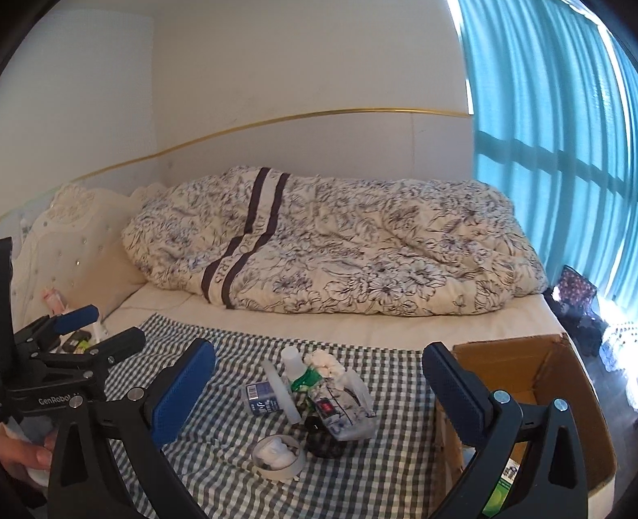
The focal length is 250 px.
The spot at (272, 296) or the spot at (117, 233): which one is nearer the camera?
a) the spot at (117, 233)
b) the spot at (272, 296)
b) the spot at (272, 296)
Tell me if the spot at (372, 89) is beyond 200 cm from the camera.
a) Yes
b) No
b) No
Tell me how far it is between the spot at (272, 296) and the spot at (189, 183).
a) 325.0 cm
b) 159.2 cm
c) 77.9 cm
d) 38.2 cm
c) 77.9 cm
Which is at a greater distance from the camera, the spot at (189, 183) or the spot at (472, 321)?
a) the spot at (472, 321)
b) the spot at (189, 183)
b) the spot at (189, 183)
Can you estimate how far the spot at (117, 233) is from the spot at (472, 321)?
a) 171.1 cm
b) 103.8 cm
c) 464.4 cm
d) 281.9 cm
a) 171.1 cm
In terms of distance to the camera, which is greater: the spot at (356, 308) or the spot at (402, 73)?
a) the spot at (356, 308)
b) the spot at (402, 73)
b) the spot at (402, 73)
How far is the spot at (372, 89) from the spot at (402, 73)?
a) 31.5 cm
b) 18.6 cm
b) 18.6 cm
